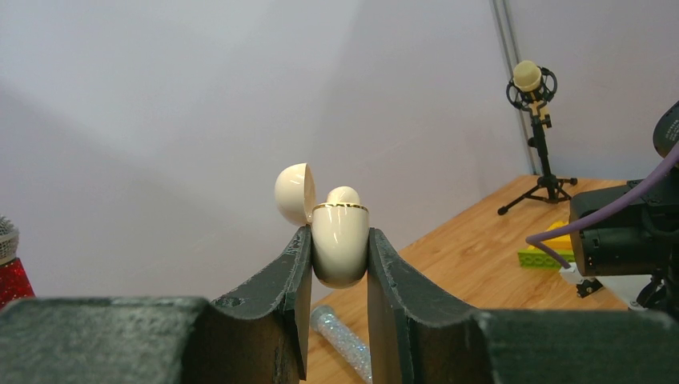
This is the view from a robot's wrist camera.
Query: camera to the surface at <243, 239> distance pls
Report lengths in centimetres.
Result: About 67.8 centimetres.
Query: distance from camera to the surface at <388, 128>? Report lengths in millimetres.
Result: About 782 millimetres.
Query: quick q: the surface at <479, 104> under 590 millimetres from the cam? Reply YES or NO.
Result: NO.
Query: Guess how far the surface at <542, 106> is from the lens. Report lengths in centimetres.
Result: About 70.5 centimetres.
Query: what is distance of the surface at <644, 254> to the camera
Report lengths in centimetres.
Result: About 26.2 centimetres.
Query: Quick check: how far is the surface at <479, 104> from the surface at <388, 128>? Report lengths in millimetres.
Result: About 276 millimetres.
